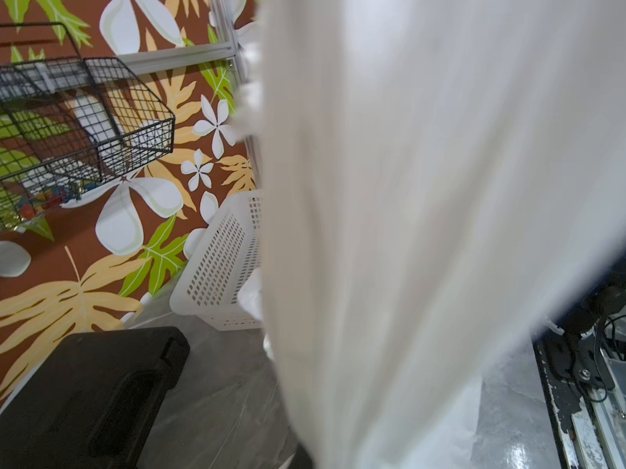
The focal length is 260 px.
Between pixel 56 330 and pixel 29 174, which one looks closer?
pixel 29 174

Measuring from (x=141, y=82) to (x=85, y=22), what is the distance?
0.330 ft

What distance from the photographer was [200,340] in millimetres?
492

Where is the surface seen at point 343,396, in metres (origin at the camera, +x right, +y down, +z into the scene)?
(0.007, 0.035, 0.061)

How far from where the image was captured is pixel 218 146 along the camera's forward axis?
0.733 m

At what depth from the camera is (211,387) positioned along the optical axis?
1.392ft

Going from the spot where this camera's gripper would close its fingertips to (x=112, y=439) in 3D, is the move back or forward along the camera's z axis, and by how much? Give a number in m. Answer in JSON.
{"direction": "forward", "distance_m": 0.258}

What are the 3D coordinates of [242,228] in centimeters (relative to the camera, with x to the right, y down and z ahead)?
(-17.6, -1.4, 68.8)

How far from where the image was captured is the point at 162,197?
61.0 cm

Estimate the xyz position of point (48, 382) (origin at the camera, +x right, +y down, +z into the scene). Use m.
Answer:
(-0.364, 0.191, 0.399)

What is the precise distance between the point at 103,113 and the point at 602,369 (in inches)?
34.28

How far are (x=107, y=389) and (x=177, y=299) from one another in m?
0.128

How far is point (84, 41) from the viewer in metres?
0.445

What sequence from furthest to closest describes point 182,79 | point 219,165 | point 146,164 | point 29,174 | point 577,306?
1. point 219,165
2. point 182,79
3. point 146,164
4. point 29,174
5. point 577,306

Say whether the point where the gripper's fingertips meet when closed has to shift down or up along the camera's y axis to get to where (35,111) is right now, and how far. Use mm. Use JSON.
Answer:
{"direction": "up", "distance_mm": 214}

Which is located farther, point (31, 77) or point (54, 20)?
point (54, 20)

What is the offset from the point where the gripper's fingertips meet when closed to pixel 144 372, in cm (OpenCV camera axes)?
(-24.5, 13.3, 30.0)

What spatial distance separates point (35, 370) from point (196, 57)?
618 millimetres

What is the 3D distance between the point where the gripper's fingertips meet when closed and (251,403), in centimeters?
36.5

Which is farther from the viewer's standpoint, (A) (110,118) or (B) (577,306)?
(A) (110,118)

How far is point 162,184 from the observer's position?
605 millimetres

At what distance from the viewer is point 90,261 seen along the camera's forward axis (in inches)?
19.91

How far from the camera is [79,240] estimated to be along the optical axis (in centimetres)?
48.6

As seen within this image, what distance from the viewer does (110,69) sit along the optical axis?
1.523 feet

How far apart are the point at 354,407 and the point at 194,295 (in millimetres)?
453

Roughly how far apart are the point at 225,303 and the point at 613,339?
667 millimetres

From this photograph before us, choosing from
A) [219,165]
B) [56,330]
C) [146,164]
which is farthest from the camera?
[219,165]
